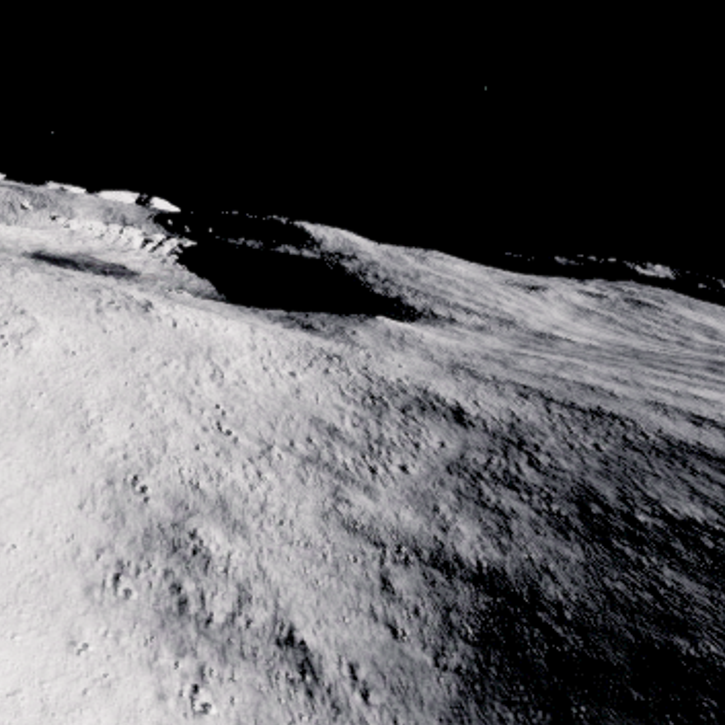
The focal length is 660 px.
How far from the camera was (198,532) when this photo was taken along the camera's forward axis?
145 ft

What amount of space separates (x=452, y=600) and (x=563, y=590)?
317 inches

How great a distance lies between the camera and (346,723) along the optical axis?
1358 inches

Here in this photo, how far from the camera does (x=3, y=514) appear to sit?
3947 centimetres

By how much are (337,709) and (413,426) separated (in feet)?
119

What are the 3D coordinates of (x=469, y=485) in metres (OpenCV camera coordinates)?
(9.76, 10.52, 58.44)

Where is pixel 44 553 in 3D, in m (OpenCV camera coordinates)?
(-15.60, 9.33, 38.37)

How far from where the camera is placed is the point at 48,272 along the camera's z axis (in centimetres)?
7481

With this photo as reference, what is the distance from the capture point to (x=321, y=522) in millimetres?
49002

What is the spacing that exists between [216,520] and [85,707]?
15738mm

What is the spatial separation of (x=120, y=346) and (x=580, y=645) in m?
43.8

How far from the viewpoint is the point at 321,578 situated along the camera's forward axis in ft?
143

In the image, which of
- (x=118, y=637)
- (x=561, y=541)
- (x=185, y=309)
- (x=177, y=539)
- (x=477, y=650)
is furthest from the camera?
(x=185, y=309)

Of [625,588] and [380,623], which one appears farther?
[625,588]

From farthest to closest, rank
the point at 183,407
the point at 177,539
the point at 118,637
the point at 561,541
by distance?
the point at 183,407 → the point at 561,541 → the point at 177,539 → the point at 118,637

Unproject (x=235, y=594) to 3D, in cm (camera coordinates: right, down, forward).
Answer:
(-653, 1259, 4052)

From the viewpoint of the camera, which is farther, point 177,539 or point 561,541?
point 561,541

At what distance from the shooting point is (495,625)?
42.4m

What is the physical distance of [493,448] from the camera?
220 ft

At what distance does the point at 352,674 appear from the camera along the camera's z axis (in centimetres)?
3760

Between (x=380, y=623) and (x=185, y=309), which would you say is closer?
(x=380, y=623)

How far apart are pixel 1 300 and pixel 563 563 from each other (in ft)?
161

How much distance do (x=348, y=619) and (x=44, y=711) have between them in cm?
1624
